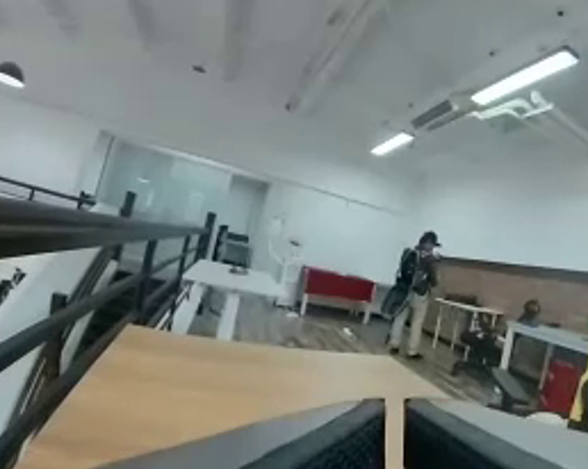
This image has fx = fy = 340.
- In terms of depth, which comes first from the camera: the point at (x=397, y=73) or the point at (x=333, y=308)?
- The point at (x=397, y=73).
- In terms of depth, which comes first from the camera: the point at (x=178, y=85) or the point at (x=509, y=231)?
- The point at (x=509, y=231).
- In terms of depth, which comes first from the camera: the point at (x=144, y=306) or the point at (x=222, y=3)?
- The point at (x=144, y=306).
